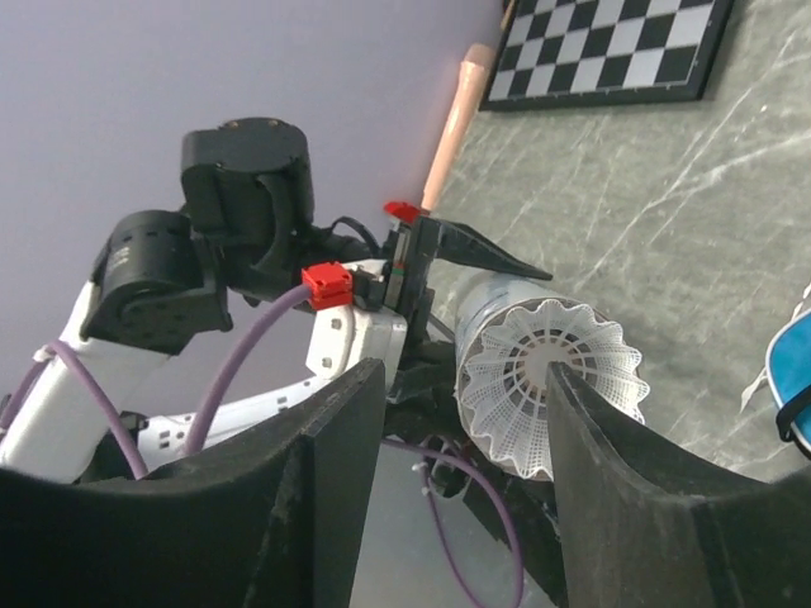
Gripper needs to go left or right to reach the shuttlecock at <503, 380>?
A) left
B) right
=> B
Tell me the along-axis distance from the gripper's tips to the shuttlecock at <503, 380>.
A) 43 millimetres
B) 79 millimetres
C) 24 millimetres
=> C
